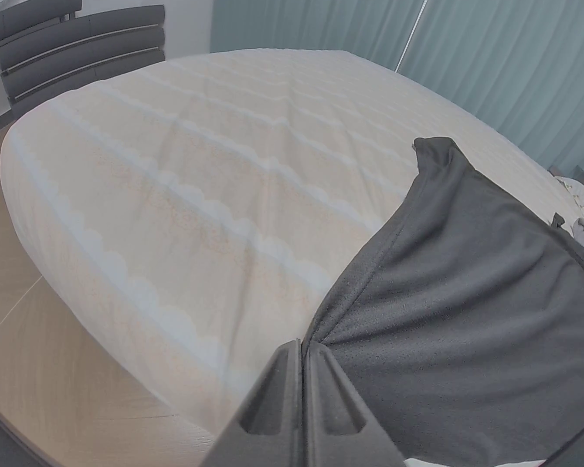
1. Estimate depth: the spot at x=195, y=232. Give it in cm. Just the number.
14.6
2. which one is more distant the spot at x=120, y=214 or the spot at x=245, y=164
spot at x=245, y=164
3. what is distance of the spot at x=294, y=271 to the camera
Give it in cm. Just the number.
14.4
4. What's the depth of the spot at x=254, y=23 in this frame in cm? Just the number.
136.6
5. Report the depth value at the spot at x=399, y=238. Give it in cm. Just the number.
16.4
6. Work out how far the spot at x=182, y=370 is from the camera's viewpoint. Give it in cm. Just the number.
10.2
